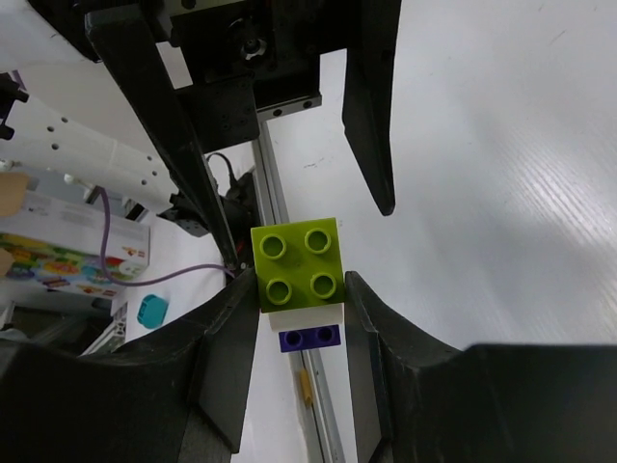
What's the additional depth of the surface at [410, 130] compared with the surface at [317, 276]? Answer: Measured from the camera, the surface at [410, 130] sits behind the surface at [317, 276] by 31.7 cm.
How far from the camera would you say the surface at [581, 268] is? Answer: Along the camera's viewing axis, the surface at [581, 268] is 28.8 cm out.
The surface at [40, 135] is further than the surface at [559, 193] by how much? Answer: The depth gap between the surface at [559, 193] and the farther surface at [40, 135] is 8.1 cm.
